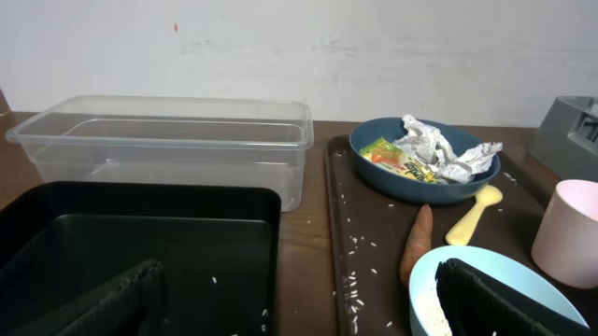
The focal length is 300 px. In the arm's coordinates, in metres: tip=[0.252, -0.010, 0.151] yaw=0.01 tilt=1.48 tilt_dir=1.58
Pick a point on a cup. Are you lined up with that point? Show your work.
Cup: at (565, 243)
Going straight down, the gripper lands: below the image
Gap right in the image ≈ 0.249 m
Gap up in the image ≈ 0.136 m
Image right, in the arm's axes = (cos(yaw), sin(yaw)) = (cos(0.01), sin(0.01)) = (1.000, 0.010)
Image up, in the arm's axes = (-sin(yaw), cos(yaw)) = (-0.010, 1.000)
Move = gap right × image right + gap up × image up = 0.249 × (1.000, 0.010) + 0.136 × (-0.010, 1.000) = (0.248, 0.138) m
Target = tip + move = (0.252, -0.010) + (0.248, 0.138) = (0.500, 0.128) m
Length of the move = √(0.248² + 0.138²) = 0.284 m
Lined up (within 0.02 m)? 0.284 ≥ 0.02, so no
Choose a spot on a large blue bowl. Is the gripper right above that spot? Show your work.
Large blue bowl: at (412, 190)
Going straight down, the gripper lands: below the image
Gap right in the image ≈ 0.142 m
Gap up in the image ≈ 0.235 m
Image right, in the arm's axes = (cos(yaw), sin(yaw)) = (cos(0.01), sin(0.01)) = (1.000, 0.010)
Image up, in the arm's axes = (-sin(yaw), cos(yaw)) = (-0.010, 1.000)
Move = gap right × image right + gap up × image up = 0.142 × (1.000, 0.010) + 0.235 × (-0.010, 1.000) = (0.140, 0.236) m
Target = tip + move = (0.252, -0.010) + (0.140, 0.236) = (0.392, 0.226) m
Length of the move = √(0.140² + 0.236²) = 0.274 m
Lined up (within 0.02 m)? 0.274 ≥ 0.02, so no
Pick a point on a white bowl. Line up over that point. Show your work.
White bowl: at (499, 266)
Going straight down, the gripper lands: below the image
Gap right in the image ≈ 0.176 m
Gap up in the image ≈ 0.111 m
Image right, in the arm's axes = (cos(yaw), sin(yaw)) = (cos(0.01), sin(0.01)) = (1.000, 0.010)
Image up, in the arm's axes = (-sin(yaw), cos(yaw)) = (-0.010, 1.000)
Move = gap right × image right + gap up × image up = 0.176 × (1.000, 0.010) + 0.111 × (-0.010, 1.000) = (0.175, 0.113) m
Target = tip + move = (0.252, -0.010) + (0.175, 0.113) = (0.427, 0.103) m
Length of the move = √(0.175² + 0.113²) = 0.208 m
Lined up before the move (within 0.02 m)? 0.208 ≥ 0.02, so no
